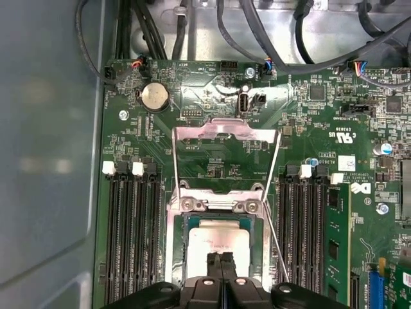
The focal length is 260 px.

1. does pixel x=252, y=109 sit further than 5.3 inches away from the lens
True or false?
True.
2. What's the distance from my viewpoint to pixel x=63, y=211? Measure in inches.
Around 5.8 inches.
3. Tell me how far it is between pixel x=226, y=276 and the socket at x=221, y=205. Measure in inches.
Around 2.6 inches.
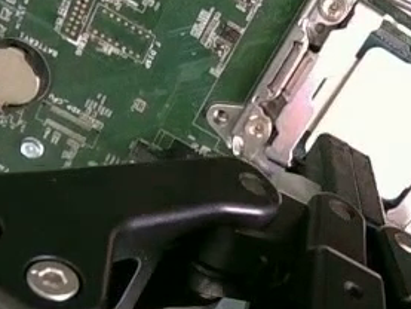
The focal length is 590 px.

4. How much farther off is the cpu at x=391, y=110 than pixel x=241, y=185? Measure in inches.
Around 2.9 inches.
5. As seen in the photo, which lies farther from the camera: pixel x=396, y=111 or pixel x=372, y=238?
Pixel x=396, y=111.
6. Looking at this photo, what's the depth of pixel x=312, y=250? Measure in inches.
Around 3.8 inches.
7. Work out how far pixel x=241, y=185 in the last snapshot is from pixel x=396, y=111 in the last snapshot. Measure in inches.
Around 3.7 inches.
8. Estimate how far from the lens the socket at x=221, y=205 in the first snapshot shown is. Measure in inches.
Around 7.2 inches.
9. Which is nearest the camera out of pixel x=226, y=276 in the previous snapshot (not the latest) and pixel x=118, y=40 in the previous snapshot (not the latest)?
Pixel x=226, y=276 in the previous snapshot (not the latest).
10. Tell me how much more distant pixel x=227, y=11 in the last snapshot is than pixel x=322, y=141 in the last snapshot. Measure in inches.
Around 1.5 inches.
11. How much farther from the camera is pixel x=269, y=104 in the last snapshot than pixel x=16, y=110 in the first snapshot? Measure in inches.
3.3 inches.
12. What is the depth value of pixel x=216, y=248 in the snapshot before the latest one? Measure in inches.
Around 6.9 inches.
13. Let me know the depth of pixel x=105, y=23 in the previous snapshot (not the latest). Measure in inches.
Around 7.6 inches.
